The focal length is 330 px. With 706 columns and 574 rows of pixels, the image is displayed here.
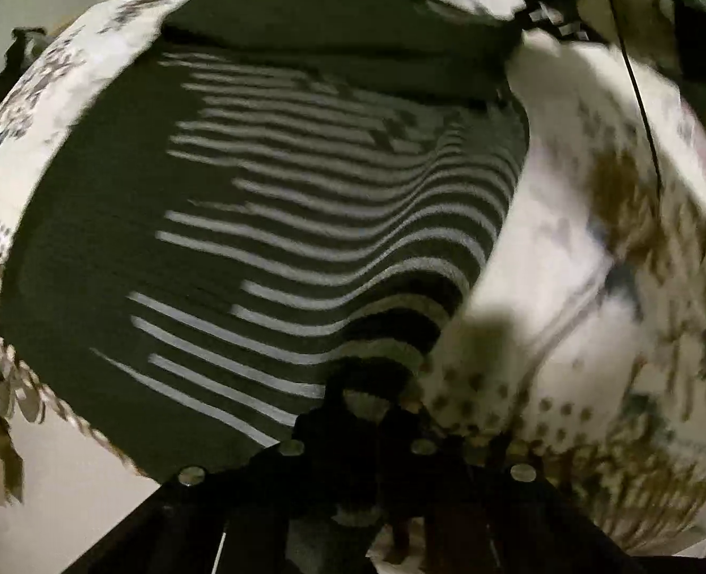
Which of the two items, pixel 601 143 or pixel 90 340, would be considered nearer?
pixel 90 340

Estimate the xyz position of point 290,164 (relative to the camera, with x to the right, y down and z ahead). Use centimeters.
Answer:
(-4.3, -8.5, 21.3)

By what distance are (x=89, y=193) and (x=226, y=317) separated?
0.192 metres

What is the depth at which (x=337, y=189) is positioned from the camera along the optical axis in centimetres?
20.8

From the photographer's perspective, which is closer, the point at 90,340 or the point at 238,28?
the point at 90,340

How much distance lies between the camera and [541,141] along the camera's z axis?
0.242m

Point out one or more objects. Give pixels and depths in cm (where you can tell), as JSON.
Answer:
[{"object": "floral bed sheet", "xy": [615, 256], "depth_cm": 21.2}, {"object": "thin cable", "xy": [641, 105]}]

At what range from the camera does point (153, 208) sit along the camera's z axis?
0.679 ft

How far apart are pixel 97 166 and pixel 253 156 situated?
6.60 inches

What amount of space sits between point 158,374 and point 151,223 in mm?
108

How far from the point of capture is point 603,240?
0.709ft

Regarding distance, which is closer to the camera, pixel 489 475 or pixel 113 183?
pixel 489 475

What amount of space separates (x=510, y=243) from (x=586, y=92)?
0.279 m

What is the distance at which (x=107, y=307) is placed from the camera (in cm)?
19.1

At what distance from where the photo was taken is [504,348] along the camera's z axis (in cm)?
19.1

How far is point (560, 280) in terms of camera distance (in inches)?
8.02

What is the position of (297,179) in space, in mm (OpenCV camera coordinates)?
(-37, -72, 210)

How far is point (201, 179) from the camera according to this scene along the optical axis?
0.692ft
